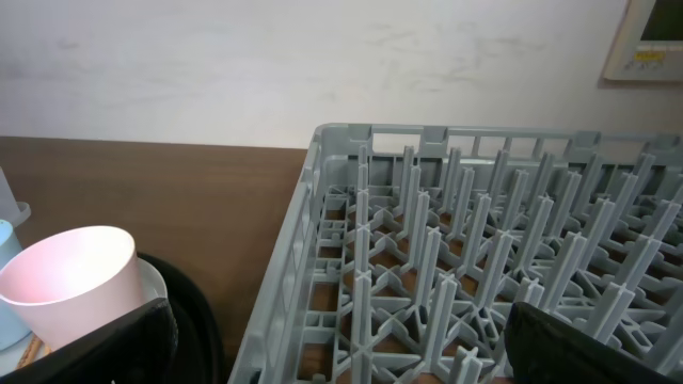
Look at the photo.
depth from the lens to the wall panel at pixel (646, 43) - 0.494 m
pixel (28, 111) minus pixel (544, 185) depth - 0.246 m
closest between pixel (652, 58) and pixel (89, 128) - pixel (652, 58)
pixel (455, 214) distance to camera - 0.389 m
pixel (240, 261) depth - 0.371 m
